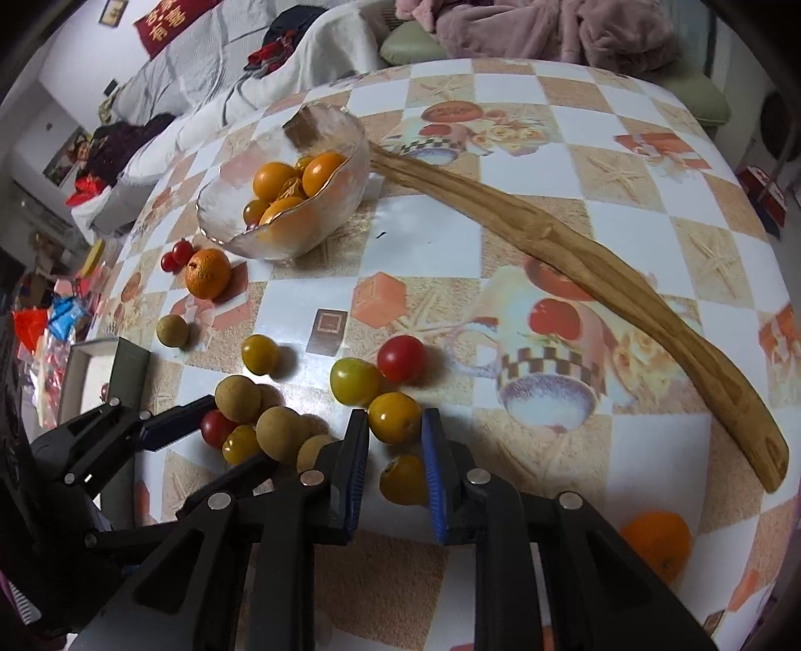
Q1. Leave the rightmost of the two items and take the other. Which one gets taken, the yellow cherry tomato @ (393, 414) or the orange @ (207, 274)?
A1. the orange

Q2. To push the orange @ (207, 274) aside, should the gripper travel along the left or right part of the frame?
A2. left

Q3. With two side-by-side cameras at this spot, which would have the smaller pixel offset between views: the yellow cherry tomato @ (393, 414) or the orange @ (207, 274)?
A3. the orange

